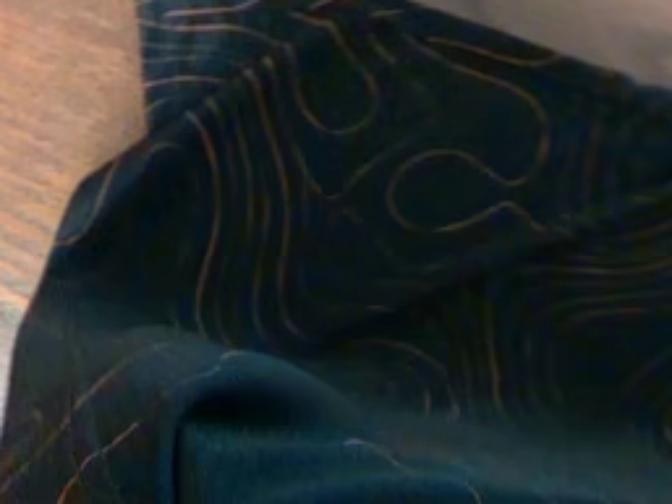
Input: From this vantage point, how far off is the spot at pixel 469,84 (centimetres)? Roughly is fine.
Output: 44 cm
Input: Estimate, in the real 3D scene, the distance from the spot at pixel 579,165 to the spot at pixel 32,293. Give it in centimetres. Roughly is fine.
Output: 28 cm
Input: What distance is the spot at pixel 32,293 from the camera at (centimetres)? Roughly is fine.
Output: 40 cm
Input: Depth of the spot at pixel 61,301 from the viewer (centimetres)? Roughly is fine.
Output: 39 cm
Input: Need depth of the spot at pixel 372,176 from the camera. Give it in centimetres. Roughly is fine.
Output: 43 cm
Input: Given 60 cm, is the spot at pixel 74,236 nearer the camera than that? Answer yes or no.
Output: Yes
